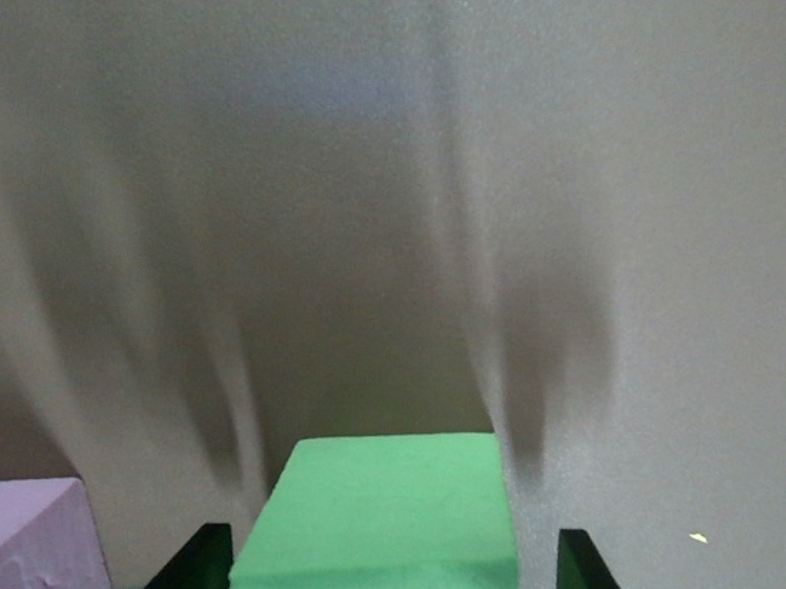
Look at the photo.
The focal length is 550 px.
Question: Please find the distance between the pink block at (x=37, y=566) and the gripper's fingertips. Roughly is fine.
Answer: Approximately 10 cm.

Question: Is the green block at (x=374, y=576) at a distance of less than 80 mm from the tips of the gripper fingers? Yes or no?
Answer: Yes.

